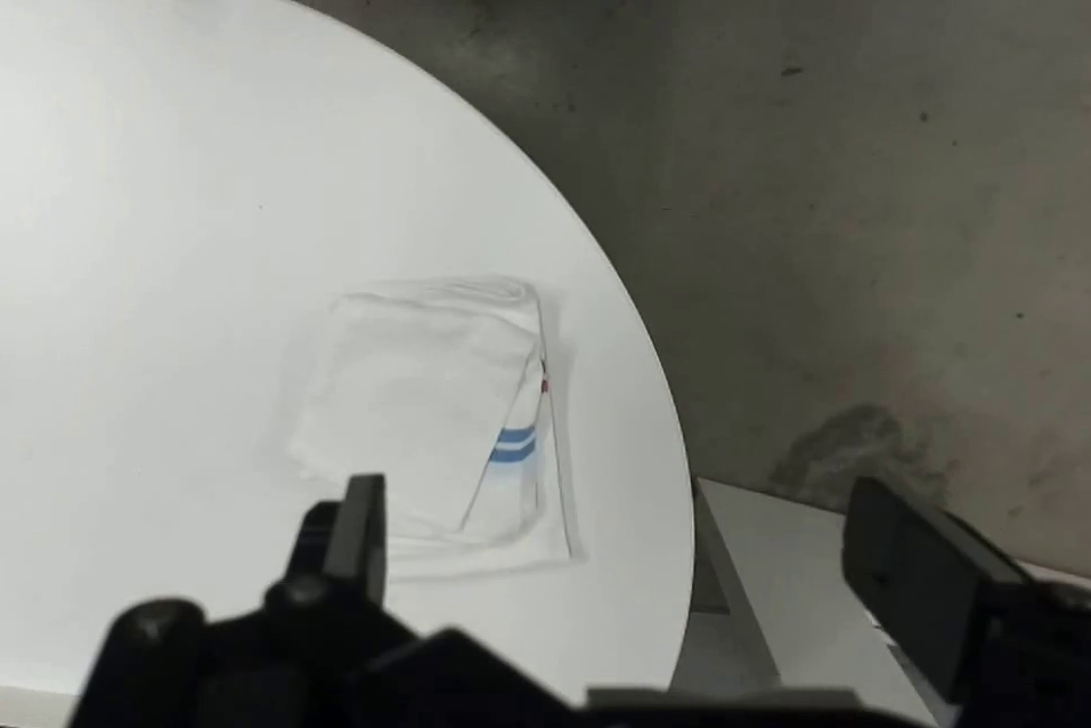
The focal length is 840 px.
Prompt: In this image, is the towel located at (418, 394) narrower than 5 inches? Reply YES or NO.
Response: NO.

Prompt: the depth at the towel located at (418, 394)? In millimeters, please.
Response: 627 millimeters.

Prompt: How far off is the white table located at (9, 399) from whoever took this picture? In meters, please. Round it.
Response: 0.69 meters.

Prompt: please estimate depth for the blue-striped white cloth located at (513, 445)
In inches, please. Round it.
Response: 25 inches.

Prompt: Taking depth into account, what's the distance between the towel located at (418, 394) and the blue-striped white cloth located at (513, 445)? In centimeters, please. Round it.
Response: 8 centimeters.

